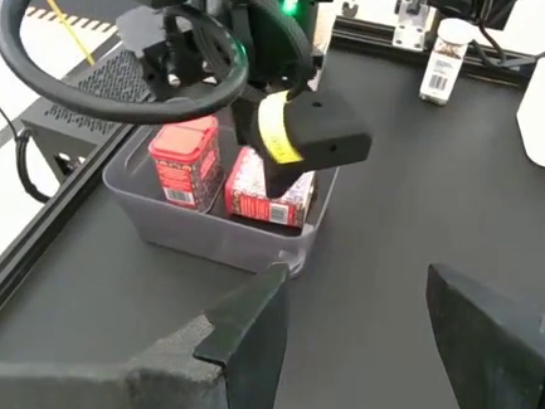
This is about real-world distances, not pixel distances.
Prompt: How long would a straight line from the spot at pixel 150,32 to the spot at pixel 525,257 be?
Response: 409 mm

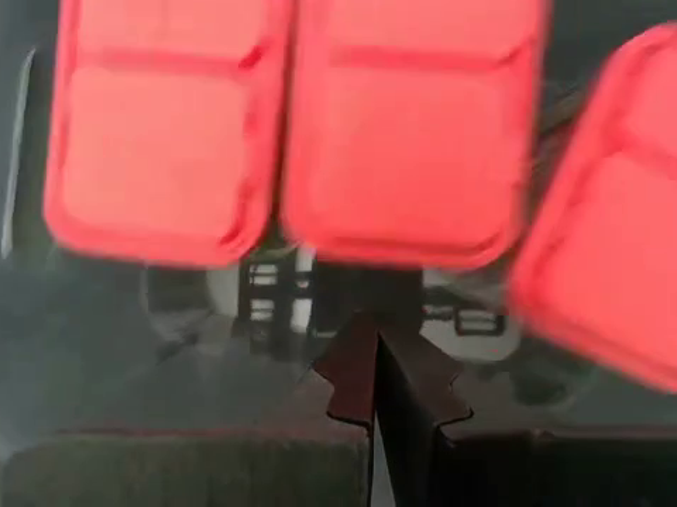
Prompt: How long would a straight line from the spot at pixel 453,407 to the spot at pixel 127,75 be?
Response: 83 mm

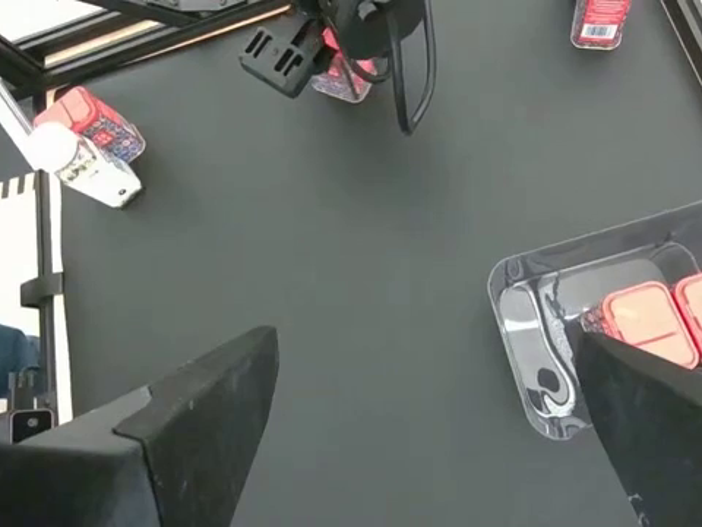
Prompt: How long would a straight line from the spot at pixel 318,198 to the spot at pixel 699,331 be?
Response: 357 mm

